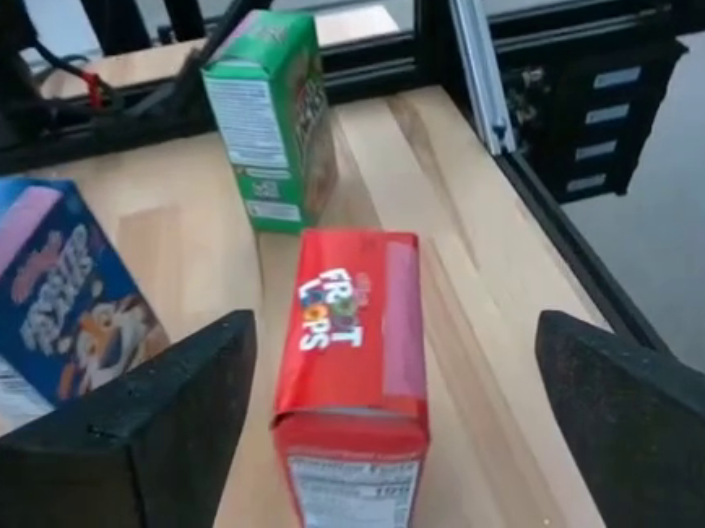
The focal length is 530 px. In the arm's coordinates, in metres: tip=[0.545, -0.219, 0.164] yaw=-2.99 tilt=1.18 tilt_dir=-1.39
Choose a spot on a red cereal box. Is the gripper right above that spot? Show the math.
Red cereal box: at (351, 411)
Going straight down, the gripper lands at: (400, 419)
Gap right in the picture ≈ -0.012 m
Gap up in the picture ≈ 0.002 m
Picture right, in the arm's axes = (cos(yaw), sin(yaw)) = (cos(-2.99), sin(-2.99)) = (-0.989, -0.151)
Picture up, in the arm's axes = (-sin(yaw), cos(yaw)) = (0.151, -0.989)
Move = gap right × picture right + gap up × picture up = -0.012 × (-0.989, -0.151) + 0.002 × (0.151, -0.989) = (0.012, 0.000) m
New position = tip + move = (0.545, -0.219) + (0.012, 0.000) = (0.557, -0.219) m
Length of the move = √(0.012² + 0.000²) = 0.012 m
Lined up (within 0.02 m)? 0.012 < 0.02, so yes
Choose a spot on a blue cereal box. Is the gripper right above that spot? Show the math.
Blue cereal box: at (15, 306)
Going straight down, the gripper lands at: (400, 419)
Gap right in the picture ≈ -0.136 m
Gap up in the picture ≈ 0.057 m
Picture right, in the arm's axes = (cos(yaw), sin(yaw)) = (cos(-2.99), sin(-2.99)) = (-0.989, -0.151)
Picture up, in the arm's axes = (-sin(yaw), cos(yaw)) = (0.151, -0.989)
Move = gap right × picture right + gap up × picture up = -0.136 × (-0.989, -0.151) + 0.057 × (0.151, -0.989) = (0.143, -0.036) m
New position = tip + move = (0.545, -0.219) + (0.143, -0.036) = (0.688, -0.255) m
Length of the move = √(0.143² + (-0.036)²) = 0.147 m
Lined up (within 0.02 m)? 0.147 ≥ 0.02, so no
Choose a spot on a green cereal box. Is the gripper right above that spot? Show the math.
Green cereal box: at (265, 83)
Going straight down, the gripper lands at: (400, 419)
Gap right in the picture ≈ -0.056 m
Gap up in the picture ≈ 0.185 m
Picture right, in the arm's axes = (cos(yaw), sin(yaw)) = (cos(-2.99), sin(-2.99)) = (-0.989, -0.151)
Picture up, in the arm's axes = (-sin(yaw), cos(yaw)) = (0.151, -0.989)
Move = gap right × picture right + gap up × picture up = -0.056 × (-0.989, -0.151) + 0.185 × (0.151, -0.989) = (0.083, -0.175) m
New position = tip + move = (0.545, -0.219) + (0.083, -0.175) = (0.628, -0.394) m
Length of the move = √(0.083² + (-0.175)²) = 0.194 m
Lined up (within 0.02 m)? 0.194 ≥ 0.02, so no
